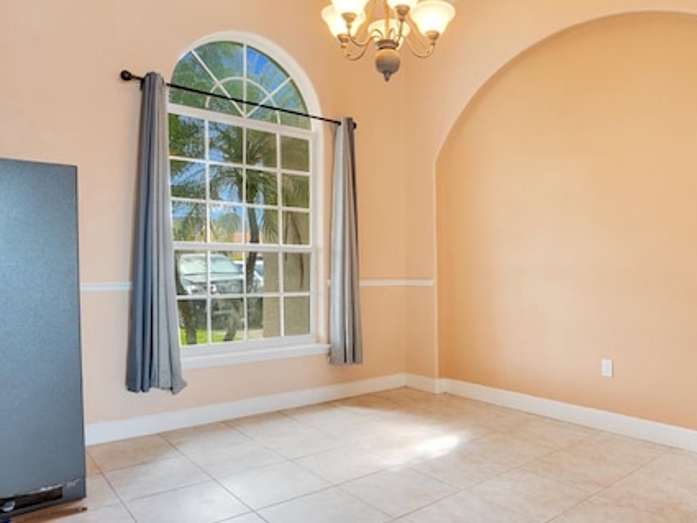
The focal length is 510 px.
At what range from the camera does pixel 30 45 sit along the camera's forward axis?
10.5 feet

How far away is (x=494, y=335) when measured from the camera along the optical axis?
413 cm

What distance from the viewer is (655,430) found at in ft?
10.1

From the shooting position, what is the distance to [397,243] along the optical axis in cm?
479

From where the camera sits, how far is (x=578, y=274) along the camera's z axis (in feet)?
11.7

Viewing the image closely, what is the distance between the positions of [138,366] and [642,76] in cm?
371

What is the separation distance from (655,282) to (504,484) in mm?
1667

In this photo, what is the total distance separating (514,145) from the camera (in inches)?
158

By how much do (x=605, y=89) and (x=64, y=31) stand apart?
348 cm

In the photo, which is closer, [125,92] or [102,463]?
[102,463]

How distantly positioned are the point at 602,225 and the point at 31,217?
10.9 ft

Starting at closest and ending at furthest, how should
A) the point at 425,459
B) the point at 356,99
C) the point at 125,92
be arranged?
the point at 425,459 < the point at 125,92 < the point at 356,99

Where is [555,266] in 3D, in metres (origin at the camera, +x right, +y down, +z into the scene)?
(1.56, 0.04, 3.72)

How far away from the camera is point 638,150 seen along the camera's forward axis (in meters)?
3.22

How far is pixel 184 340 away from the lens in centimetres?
370

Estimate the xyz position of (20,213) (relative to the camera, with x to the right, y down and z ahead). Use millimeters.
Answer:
(-1432, -202, 2340)

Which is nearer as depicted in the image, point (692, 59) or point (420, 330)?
point (692, 59)

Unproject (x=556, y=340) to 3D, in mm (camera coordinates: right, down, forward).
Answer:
(1571, 595, 3682)

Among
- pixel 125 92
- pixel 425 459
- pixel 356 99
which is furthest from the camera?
pixel 356 99

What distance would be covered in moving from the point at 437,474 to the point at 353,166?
2633mm

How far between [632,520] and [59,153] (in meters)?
3.67

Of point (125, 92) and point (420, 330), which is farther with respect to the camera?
point (420, 330)

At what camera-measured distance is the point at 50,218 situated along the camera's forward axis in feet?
7.88
